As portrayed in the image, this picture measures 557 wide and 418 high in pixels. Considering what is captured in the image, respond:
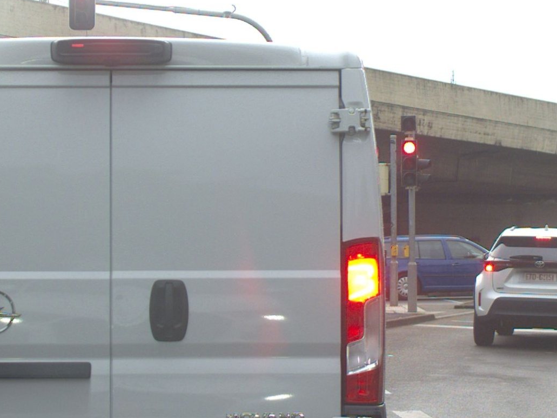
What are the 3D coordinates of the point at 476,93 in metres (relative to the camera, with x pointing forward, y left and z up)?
(58.70, -6.26, 3.61)

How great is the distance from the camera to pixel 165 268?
6.67 meters

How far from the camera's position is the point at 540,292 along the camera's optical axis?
23595 millimetres

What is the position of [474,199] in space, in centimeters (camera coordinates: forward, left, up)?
(7251, -765, 35)

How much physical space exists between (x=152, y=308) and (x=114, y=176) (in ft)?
1.62

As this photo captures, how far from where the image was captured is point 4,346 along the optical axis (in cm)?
662

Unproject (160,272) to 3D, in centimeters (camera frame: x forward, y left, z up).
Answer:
(667, 42, -23)

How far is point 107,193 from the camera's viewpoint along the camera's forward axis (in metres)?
6.69

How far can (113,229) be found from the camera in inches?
262

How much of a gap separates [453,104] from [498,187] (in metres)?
13.7

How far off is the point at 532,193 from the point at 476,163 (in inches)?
374

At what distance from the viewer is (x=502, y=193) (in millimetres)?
72502

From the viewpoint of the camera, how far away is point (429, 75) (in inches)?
2227

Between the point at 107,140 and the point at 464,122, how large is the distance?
5177cm

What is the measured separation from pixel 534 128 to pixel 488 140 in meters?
2.81

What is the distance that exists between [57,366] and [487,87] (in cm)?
5345

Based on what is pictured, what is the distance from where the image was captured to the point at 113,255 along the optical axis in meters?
6.66

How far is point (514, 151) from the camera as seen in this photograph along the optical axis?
64.1 m
